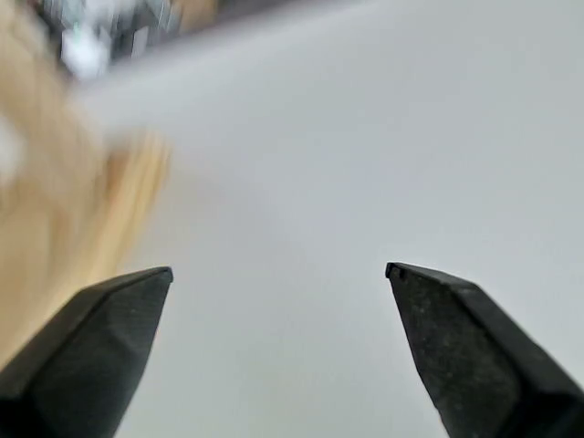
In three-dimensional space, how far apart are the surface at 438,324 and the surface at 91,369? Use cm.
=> Somewhere around 8.5cm.
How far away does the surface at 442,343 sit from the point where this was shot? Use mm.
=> 72mm, roughly.
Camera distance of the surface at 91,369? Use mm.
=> Its depth is about 62mm.
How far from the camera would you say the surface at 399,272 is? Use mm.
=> Maybe 96mm.
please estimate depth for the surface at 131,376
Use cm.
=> Around 7.6cm.
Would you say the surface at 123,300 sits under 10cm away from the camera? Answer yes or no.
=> yes
